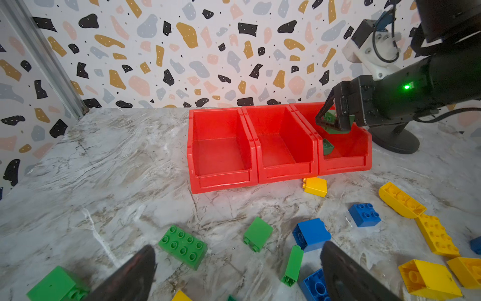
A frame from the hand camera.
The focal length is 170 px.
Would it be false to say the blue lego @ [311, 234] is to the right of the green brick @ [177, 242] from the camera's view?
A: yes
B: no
B: no
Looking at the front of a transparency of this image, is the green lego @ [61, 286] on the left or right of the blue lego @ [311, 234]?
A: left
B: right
A: left
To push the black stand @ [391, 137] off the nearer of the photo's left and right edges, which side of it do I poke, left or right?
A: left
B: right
A: left
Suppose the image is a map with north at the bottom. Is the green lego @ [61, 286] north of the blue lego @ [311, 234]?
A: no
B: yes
B: yes
